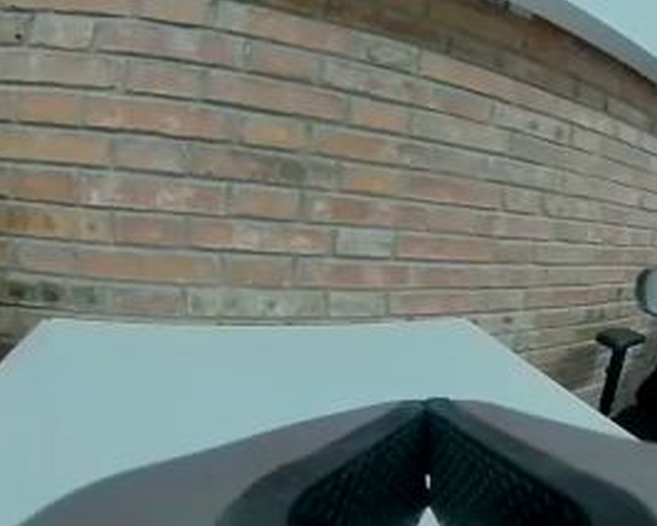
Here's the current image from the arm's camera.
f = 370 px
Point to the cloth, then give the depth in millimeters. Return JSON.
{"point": null, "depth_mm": null}
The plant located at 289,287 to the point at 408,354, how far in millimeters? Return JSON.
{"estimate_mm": null}
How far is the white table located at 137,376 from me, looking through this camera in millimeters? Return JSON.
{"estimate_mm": 489}
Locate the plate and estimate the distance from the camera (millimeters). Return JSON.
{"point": null, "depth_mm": null}
